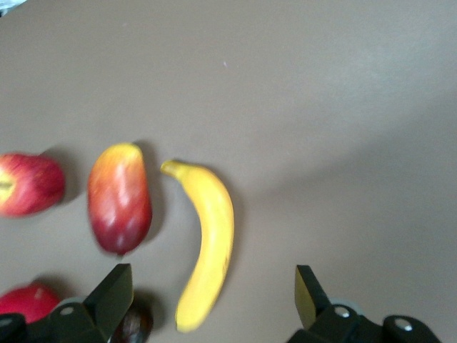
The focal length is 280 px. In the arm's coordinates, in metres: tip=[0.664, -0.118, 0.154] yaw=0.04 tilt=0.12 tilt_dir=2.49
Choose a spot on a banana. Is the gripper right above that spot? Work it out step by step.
Banana: pixel (211, 239)
Going straight down, the gripper lands at: (232, 232)
Error right in the picture ≈ -0.021 m
Error up in the picture ≈ -0.005 m
Picture right, in the arm's axes = (cos(yaw), sin(yaw)) = (cos(0.04), sin(0.04)) = (0.999, 0.040)
Picture up, in the arm's axes = (-sin(yaw), cos(yaw)) = (-0.040, 0.999)
Move = error right * picture right + error up * picture up = -0.021 * (0.999, 0.040) + (-0.005) * (-0.040, 0.999) = (-0.021, -0.006) m
Target = tip + move = (0.664, -0.118) + (-0.021, -0.006) = (0.643, -0.124) m
Distance to move = sqrt((-0.021)^2 + (-0.006)^2) = 0.022 m
Lined up (within 0.02 m)? 0.022 >= 0.02, so no
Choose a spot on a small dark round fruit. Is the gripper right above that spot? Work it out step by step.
Small dark round fruit: pixel (132, 324)
Going straight down, the gripper lands at: (232, 232)
Error right in the picture ≈ -0.107 m
Error up in the picture ≈ -0.096 m
Picture right, in the arm's axes = (cos(yaw), sin(yaw)) = (cos(0.04), sin(0.04)) = (0.999, 0.040)
Picture up, in the arm's axes = (-sin(yaw), cos(yaw)) = (-0.040, 0.999)
Move = error right * picture right + error up * picture up = -0.107 * (0.999, 0.040) + (-0.096) * (-0.040, 0.999) = (-0.103, -0.100) m
Target = tip + move = (0.664, -0.118) + (-0.103, -0.100) = (0.561, -0.218) m
Distance to move = sqrt((-0.103)^2 + (-0.100)^2) = 0.144 m
Lined up (within 0.02 m)? 0.144 >= 0.02, so no
